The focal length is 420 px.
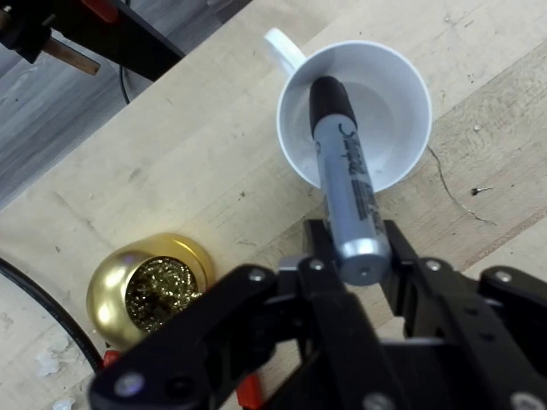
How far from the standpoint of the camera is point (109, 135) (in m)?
0.296

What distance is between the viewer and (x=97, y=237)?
30.4 centimetres

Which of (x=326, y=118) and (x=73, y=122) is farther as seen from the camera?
(x=73, y=122)

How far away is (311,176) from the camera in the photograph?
0.209m

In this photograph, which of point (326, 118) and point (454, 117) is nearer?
point (326, 118)

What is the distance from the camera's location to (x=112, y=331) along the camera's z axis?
23.9 centimetres

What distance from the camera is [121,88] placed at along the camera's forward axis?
122.3 cm

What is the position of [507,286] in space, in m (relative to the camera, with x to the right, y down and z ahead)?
(0.065, 0.023, 0.116)

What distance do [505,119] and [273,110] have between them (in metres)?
0.150

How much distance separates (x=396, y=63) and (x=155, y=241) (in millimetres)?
177

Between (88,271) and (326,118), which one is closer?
(326,118)

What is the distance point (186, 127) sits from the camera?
0.952ft

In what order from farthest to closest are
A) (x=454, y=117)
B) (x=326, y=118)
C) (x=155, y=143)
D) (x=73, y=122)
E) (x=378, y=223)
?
(x=73, y=122)
(x=155, y=143)
(x=454, y=117)
(x=326, y=118)
(x=378, y=223)

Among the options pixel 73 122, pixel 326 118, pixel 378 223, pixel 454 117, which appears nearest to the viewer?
pixel 378 223

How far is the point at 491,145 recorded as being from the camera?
270mm

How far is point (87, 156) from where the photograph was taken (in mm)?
300

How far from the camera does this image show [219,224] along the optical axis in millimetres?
294

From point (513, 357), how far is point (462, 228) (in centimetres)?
21.0

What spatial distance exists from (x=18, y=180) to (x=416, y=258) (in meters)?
1.431

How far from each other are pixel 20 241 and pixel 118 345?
0.423 feet

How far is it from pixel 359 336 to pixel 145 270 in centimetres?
17.8

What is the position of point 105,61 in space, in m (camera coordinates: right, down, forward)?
(-0.489, -0.418, 1.224)

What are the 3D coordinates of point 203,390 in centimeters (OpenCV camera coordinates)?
(-1.4, 3.8, 8.5)
